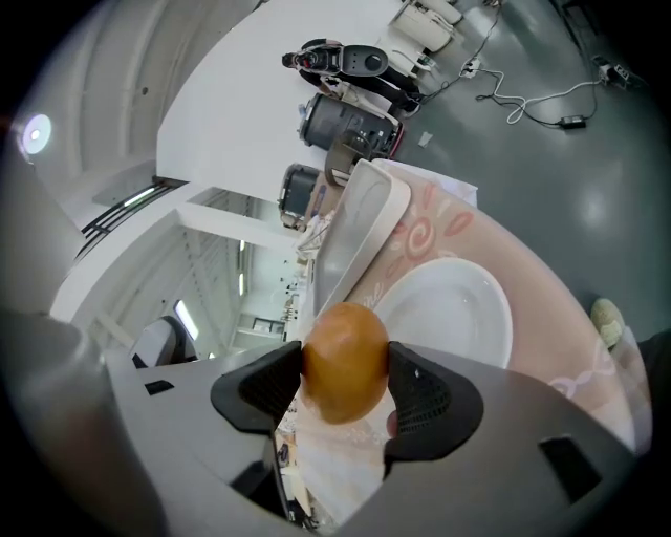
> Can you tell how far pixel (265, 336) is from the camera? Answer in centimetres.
480.4
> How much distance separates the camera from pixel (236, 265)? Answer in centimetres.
450.4
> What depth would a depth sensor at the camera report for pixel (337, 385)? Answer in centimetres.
7.3
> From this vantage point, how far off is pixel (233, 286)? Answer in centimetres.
453.8
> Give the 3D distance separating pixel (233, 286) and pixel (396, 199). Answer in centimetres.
569.8
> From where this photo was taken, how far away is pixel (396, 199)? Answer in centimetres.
15.4
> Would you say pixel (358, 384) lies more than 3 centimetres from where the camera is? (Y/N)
Y
